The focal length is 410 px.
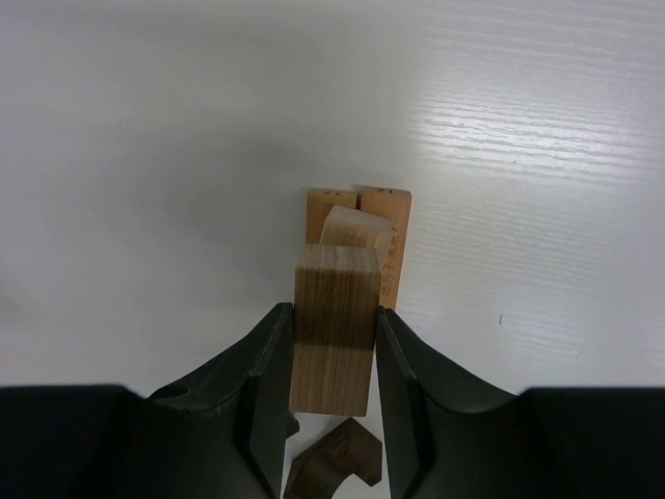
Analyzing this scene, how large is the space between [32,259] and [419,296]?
0.769 ft

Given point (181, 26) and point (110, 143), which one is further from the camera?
point (110, 143)

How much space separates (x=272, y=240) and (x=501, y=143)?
0.128 meters

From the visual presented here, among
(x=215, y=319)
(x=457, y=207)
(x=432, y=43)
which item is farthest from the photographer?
(x=215, y=319)

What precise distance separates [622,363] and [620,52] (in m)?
0.164

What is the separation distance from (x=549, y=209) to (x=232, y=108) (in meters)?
0.168

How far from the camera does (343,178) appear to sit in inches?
8.32

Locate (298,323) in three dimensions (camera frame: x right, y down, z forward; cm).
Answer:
(-1.2, 2.0, 11.8)

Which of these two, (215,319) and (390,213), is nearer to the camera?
(390,213)

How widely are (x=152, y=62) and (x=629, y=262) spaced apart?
0.264 metres

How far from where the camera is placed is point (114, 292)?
0.250 meters

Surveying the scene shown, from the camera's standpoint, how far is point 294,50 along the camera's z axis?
0.634ft

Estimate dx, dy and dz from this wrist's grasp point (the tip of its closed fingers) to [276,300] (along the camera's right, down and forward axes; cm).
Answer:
(-3.4, 0.6, 9.1)

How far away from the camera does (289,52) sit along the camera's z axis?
19.4 cm

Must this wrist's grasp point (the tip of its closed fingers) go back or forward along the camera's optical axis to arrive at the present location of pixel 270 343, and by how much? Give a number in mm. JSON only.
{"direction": "back", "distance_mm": 47}

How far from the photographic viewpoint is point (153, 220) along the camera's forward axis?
9.08 inches

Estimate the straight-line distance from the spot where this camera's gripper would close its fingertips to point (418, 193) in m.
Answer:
0.091

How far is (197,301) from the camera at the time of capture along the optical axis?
0.245m

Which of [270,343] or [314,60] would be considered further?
[314,60]

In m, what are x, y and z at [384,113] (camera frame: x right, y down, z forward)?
(0.022, -0.069, 0.199)

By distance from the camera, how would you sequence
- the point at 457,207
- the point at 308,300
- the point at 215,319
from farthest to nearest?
the point at 215,319 → the point at 457,207 → the point at 308,300

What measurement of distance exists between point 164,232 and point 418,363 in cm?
18.8

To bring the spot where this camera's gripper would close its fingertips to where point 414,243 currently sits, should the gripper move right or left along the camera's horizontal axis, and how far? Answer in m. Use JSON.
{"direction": "right", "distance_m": 0.042}

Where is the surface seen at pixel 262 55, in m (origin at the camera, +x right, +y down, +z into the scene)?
(-0.037, -0.096, 0.196)

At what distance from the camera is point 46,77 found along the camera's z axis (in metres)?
0.210

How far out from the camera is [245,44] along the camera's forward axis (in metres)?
0.195

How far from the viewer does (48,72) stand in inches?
8.21
